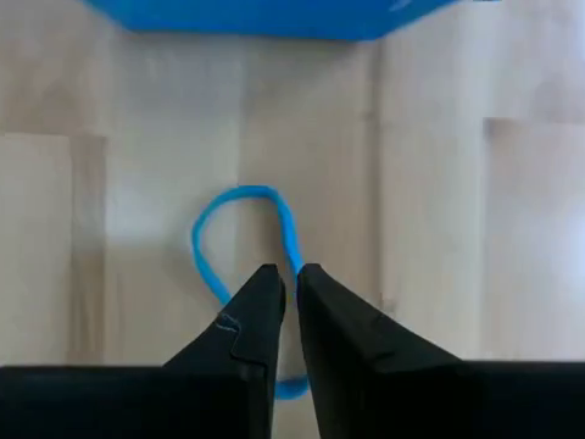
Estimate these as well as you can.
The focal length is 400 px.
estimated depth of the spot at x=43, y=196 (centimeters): 13.1
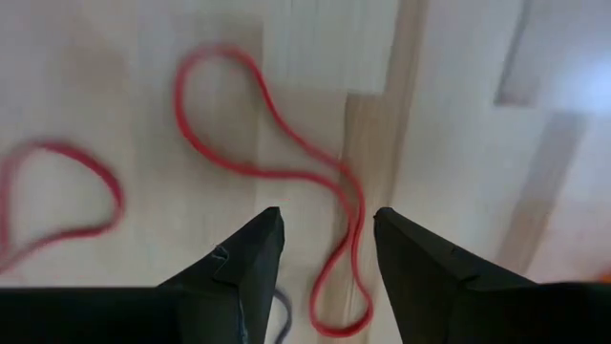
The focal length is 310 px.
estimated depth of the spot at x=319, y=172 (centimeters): 12.0
